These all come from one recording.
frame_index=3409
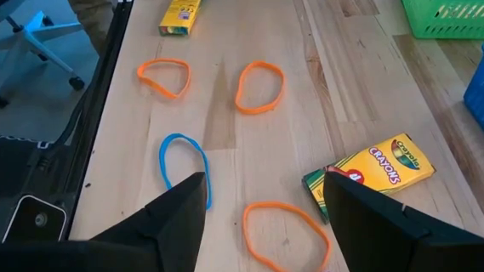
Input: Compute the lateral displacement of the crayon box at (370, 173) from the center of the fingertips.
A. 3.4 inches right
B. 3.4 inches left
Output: A
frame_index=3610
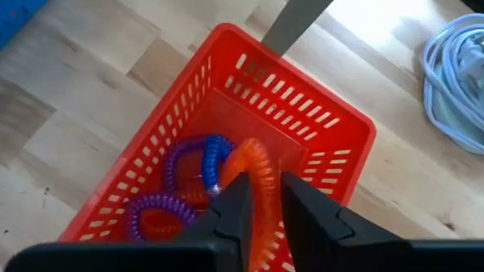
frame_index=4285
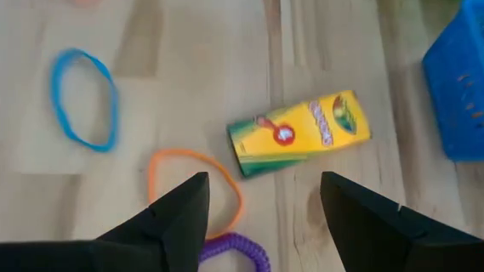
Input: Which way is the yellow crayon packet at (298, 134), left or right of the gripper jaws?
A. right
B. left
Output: A
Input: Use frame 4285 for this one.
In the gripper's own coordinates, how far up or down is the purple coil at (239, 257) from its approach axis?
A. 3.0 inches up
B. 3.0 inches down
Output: B
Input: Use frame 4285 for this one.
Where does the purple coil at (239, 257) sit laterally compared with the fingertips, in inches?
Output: 0.5 inches left
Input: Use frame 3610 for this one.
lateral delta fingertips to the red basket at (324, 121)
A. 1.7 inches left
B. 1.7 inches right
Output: B
